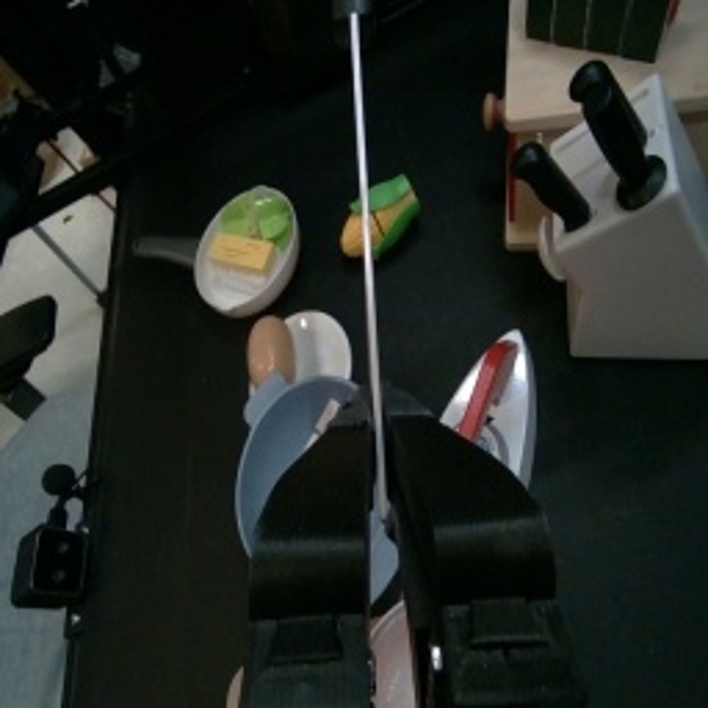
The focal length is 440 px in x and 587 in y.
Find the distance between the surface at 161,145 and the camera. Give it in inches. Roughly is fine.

26 inches.

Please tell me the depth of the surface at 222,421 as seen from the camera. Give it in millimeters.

438 millimeters.

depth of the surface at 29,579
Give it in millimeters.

383 millimeters.

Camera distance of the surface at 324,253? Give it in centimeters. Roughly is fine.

47 centimeters.

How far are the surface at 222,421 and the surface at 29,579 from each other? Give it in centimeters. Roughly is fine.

19 centimeters.

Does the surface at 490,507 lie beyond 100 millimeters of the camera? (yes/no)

No.

